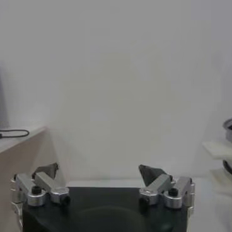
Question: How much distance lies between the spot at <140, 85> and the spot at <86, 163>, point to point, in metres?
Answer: 0.321 m

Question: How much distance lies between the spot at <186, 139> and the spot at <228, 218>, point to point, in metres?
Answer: 0.253 m

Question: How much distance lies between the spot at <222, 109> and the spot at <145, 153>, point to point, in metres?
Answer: 0.268 m

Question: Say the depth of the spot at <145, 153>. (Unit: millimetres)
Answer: 698 mm

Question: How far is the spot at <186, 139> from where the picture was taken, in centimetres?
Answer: 68.1 cm

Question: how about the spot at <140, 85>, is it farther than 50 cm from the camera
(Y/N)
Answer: Y

